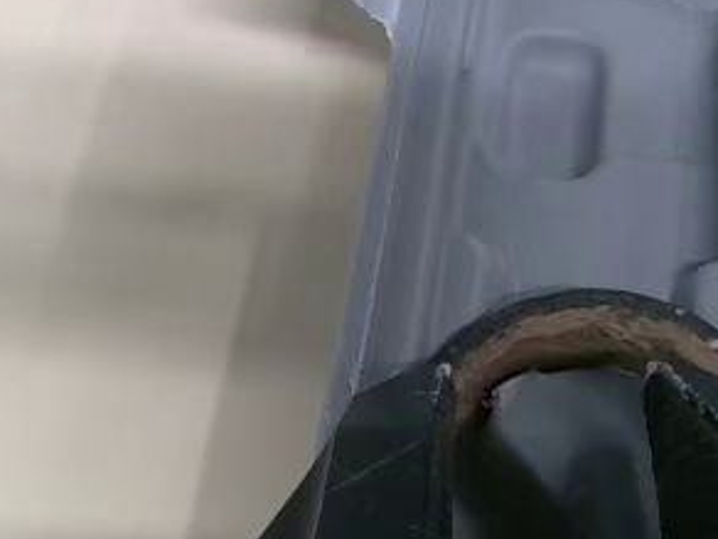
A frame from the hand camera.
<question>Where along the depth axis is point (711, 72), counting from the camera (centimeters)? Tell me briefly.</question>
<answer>The camera sees point (711, 72) at a depth of 12.5 centimeters.</answer>
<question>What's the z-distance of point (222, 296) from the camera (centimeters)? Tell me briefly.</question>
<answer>The range from the camera to point (222, 296) is 12.4 centimeters.</answer>
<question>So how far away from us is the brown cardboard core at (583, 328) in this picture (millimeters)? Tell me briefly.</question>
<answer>In this image, the depth of the brown cardboard core at (583, 328) is roughly 105 millimeters.</answer>
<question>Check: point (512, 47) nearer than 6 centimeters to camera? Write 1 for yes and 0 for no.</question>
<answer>0</answer>
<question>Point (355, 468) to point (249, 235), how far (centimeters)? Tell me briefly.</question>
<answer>The 3D distance between point (355, 468) and point (249, 235) comes to 5.9 centimeters.</answer>
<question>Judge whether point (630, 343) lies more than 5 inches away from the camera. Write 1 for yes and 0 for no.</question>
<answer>0</answer>
